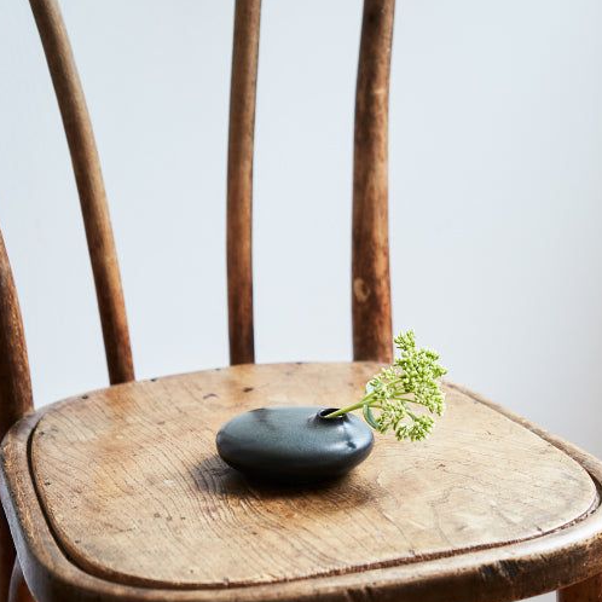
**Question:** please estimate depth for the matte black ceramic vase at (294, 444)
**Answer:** The camera is 1101 mm from the matte black ceramic vase at (294, 444).

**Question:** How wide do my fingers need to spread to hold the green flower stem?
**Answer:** Roughly 66 mm.

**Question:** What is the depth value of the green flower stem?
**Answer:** Somewhere near 1123 mm.

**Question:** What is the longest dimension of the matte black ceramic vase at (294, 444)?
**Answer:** It measures roughly 104 mm.

